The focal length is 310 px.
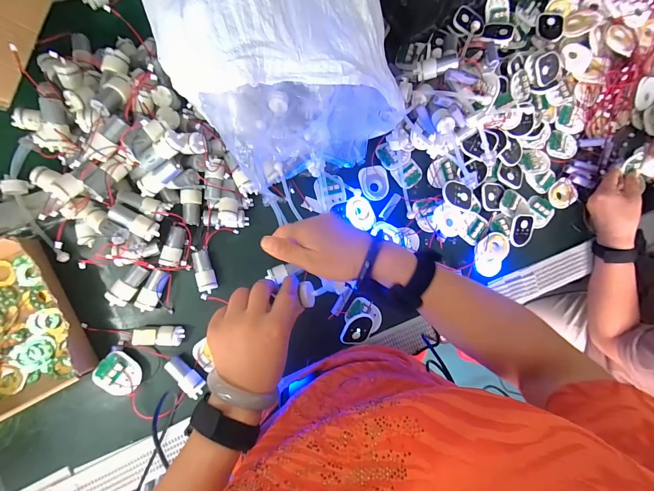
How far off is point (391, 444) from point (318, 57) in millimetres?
391

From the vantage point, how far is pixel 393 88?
447 mm

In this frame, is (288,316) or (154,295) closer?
(288,316)

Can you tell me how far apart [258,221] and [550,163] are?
0.543 m

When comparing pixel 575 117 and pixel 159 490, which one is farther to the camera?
pixel 575 117

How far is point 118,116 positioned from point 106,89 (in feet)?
0.122

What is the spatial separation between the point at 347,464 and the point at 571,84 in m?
0.731

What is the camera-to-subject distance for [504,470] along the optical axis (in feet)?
0.576

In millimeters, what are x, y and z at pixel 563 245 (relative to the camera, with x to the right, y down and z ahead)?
(444, 1, 587)

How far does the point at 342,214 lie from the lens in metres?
0.509

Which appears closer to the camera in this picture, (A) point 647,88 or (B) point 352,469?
(B) point 352,469

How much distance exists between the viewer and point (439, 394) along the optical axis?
0.233 metres

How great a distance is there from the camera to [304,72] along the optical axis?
0.369m

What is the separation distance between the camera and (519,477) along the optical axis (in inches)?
6.73

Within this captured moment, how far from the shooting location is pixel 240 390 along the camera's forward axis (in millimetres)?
298

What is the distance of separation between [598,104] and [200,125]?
2.312 ft

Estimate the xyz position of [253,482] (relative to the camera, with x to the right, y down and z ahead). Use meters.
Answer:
(-0.049, 0.158, 0.209)

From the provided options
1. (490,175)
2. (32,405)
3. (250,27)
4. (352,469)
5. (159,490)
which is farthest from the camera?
(490,175)

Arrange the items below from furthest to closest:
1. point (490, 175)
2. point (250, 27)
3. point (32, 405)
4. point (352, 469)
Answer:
point (490, 175), point (32, 405), point (250, 27), point (352, 469)

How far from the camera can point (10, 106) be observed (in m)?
0.429

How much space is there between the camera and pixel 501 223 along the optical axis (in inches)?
21.99

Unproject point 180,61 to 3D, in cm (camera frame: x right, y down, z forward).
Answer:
(-16.8, -21.1, 35.9)

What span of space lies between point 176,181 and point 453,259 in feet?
1.531
